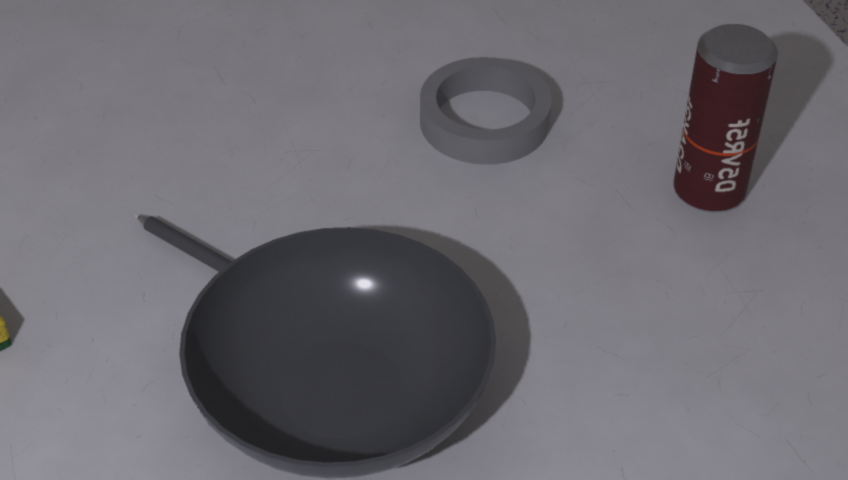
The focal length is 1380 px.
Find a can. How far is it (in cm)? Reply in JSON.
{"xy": [724, 116], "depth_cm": 92.8}
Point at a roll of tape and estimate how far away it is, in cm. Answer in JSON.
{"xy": [485, 140], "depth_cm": 101.5}
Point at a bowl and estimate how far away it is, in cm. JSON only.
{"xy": [338, 351], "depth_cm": 89.6}
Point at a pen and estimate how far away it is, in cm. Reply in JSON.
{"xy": [183, 242], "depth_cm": 95.8}
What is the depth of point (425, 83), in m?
1.063
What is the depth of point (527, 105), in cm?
107.8
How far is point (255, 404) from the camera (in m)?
0.861
